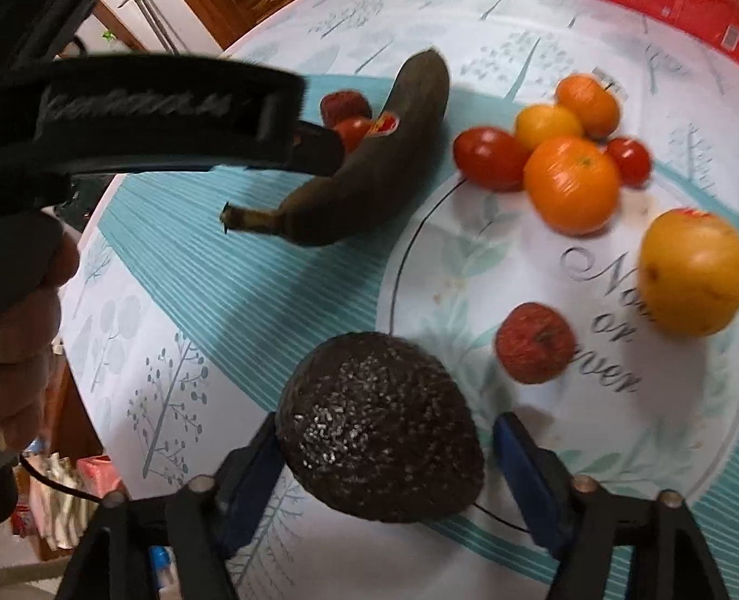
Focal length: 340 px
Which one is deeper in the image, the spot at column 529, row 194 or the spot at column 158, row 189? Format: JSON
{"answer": "spot at column 158, row 189"}
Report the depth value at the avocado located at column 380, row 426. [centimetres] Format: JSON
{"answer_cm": 8.2}
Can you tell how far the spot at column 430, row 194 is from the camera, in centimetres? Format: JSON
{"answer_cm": 16.0}
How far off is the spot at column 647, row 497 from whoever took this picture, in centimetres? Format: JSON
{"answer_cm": 8.2}
